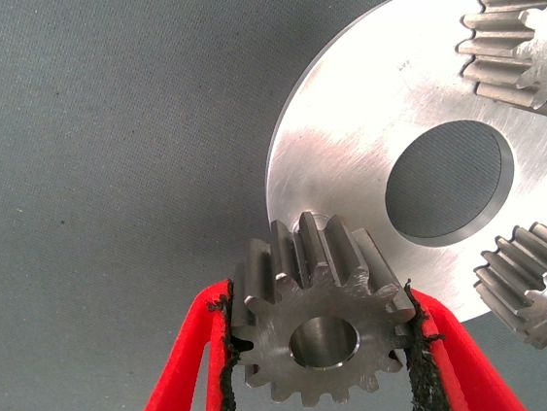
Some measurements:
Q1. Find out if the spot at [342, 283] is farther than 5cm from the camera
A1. Yes.

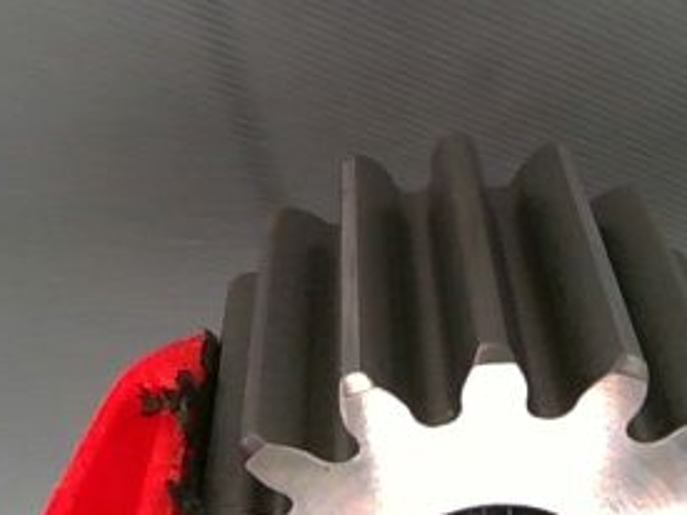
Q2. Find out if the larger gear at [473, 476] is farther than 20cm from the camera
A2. No.

